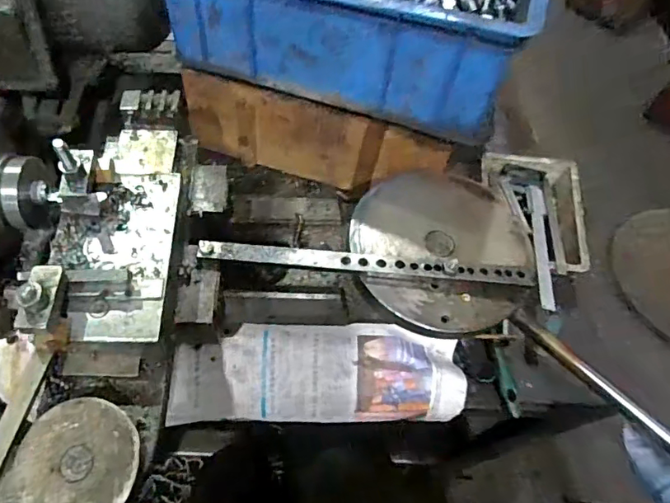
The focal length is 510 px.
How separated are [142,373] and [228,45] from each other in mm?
374

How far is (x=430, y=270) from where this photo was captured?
0.528 meters

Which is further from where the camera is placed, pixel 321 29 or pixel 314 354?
pixel 314 354

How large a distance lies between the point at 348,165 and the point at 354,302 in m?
0.229

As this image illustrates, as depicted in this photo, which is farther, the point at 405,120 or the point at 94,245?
the point at 405,120

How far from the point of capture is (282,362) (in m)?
0.594

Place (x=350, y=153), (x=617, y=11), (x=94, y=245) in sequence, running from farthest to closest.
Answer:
(x=617, y=11) > (x=350, y=153) > (x=94, y=245)

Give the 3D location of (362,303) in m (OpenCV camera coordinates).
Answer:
(0.025, 0.054, 0.555)

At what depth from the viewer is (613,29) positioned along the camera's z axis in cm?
214.4

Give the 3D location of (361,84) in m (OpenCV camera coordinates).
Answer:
(0.026, -0.185, 0.564)

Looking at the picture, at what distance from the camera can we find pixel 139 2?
0.611m

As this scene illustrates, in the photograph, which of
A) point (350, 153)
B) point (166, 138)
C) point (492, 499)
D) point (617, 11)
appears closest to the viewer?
point (166, 138)

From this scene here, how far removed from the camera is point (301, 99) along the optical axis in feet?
2.011

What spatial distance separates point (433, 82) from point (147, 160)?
31.9 centimetres

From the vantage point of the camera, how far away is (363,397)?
60.1cm

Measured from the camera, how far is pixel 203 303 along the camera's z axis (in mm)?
501

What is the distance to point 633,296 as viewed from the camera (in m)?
1.726

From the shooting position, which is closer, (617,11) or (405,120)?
(405,120)

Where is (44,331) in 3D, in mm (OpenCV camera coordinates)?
(-230, 63, 382)

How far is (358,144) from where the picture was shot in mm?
664

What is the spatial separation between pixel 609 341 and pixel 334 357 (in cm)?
145.7

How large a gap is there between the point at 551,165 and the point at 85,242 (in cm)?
62.7

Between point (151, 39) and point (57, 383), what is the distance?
0.462 meters
